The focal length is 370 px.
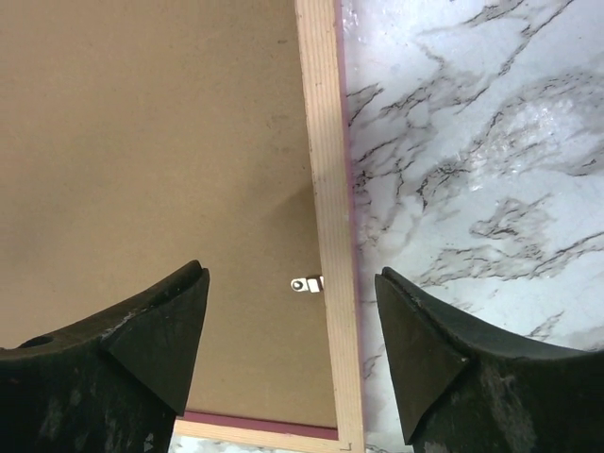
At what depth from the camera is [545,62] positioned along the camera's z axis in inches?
5.64

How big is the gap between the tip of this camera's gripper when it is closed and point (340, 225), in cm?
3.7

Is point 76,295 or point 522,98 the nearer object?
point 522,98

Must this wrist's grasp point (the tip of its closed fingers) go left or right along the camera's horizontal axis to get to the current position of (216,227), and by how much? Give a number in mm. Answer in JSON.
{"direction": "left", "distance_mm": 41}

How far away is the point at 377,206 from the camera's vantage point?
181 millimetres

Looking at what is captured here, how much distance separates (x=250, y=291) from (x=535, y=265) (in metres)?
0.14

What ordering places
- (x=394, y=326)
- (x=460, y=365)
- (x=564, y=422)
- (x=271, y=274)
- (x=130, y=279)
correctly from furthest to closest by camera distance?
1. (x=130, y=279)
2. (x=271, y=274)
3. (x=394, y=326)
4. (x=460, y=365)
5. (x=564, y=422)

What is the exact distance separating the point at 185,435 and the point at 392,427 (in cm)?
14.1

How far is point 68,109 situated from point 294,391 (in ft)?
0.67

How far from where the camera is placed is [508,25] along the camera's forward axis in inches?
5.58

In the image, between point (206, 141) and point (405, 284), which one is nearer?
point (405, 284)

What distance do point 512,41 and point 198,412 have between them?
0.28 m

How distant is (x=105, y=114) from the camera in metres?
0.19

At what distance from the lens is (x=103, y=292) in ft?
0.77

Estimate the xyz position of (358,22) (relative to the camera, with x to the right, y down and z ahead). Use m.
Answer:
(0.022, -0.086, 0.153)

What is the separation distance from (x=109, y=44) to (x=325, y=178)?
120 mm

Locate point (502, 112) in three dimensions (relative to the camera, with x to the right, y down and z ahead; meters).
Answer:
(0.083, -0.049, 0.153)

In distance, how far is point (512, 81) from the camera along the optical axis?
0.486 ft

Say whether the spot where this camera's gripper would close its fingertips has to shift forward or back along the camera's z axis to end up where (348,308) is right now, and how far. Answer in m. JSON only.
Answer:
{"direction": "forward", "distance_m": 0.036}

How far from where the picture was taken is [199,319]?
13.6 centimetres

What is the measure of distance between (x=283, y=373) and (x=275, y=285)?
0.06 meters

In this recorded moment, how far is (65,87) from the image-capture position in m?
0.18

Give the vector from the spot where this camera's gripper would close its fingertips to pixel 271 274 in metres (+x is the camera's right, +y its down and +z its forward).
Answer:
(-0.012, 0.005, 0.049)

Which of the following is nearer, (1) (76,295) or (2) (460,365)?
(2) (460,365)

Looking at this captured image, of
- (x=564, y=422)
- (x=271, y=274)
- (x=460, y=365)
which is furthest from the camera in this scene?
(x=271, y=274)

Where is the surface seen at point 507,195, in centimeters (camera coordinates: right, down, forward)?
(9.1, -1.5, 16.6)

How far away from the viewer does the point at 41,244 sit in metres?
0.23
